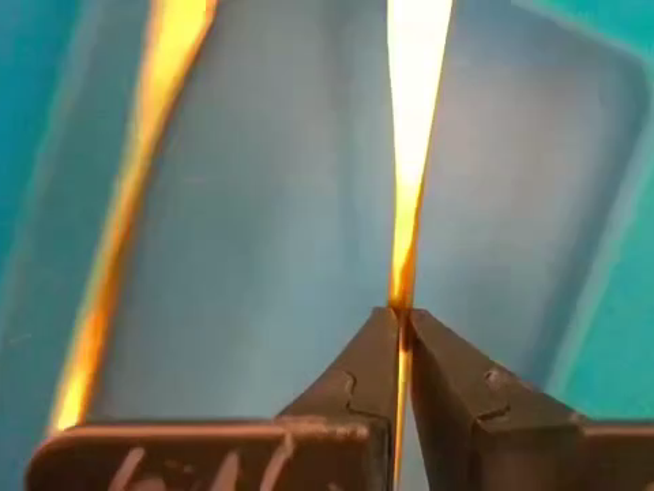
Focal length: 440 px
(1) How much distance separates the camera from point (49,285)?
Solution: approximately 13.0 cm
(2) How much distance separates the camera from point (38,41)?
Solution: approximately 11.9 cm
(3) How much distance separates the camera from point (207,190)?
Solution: approximately 12.8 cm
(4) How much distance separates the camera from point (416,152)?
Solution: approximately 12.8 cm
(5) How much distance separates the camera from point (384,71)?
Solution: approximately 12.5 cm
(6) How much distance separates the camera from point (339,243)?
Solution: approximately 13.1 cm
